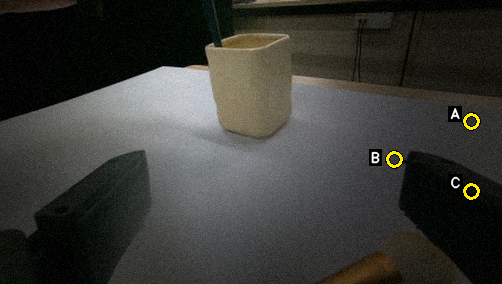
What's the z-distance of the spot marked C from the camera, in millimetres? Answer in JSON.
{"value_mm": 65}
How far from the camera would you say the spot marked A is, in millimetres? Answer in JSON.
{"value_mm": 303}
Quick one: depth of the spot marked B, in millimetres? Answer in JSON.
{"value_mm": 258}
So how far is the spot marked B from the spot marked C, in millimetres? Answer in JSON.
{"value_mm": 212}
